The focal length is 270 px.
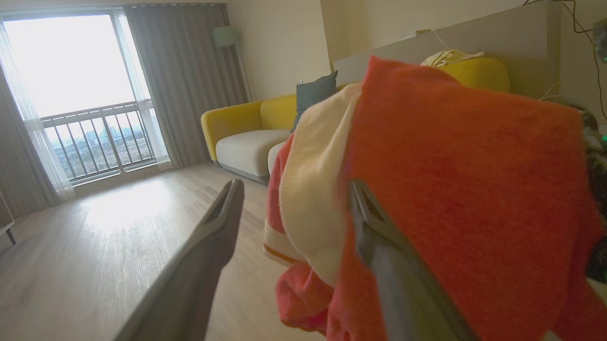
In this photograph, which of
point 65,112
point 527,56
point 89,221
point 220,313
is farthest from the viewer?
point 65,112

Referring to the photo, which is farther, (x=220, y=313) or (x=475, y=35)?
(x=475, y=35)

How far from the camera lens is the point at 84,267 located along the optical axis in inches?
53.48

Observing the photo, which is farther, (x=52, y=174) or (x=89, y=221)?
(x=52, y=174)

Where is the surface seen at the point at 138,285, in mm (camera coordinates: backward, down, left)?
(-1137, 490, 700)

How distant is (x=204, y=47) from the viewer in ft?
10.908

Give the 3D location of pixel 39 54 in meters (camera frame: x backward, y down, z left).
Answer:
(-2.484, -1.160, 2.664)

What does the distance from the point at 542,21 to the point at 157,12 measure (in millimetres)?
3531

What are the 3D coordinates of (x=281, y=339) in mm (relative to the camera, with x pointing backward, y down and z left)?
(-773, 480, 62)

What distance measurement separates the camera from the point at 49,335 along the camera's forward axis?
3.040 feet

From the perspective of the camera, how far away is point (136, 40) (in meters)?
2.878

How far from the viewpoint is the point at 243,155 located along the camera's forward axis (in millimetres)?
2153

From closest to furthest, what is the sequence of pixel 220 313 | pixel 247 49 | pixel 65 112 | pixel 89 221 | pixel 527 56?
1. pixel 220 313
2. pixel 527 56
3. pixel 89 221
4. pixel 65 112
5. pixel 247 49

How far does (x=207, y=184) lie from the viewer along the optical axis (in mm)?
2395

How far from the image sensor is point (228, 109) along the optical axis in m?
2.781

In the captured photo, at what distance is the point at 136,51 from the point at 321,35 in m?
2.159

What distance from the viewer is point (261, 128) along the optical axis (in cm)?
294.7

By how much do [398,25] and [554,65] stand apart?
3.559 ft

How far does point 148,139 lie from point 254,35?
1.817 metres

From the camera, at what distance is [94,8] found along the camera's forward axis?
2.614m

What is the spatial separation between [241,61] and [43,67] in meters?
2.133

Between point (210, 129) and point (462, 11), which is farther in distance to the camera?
point (210, 129)

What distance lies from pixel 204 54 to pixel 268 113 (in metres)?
1.374
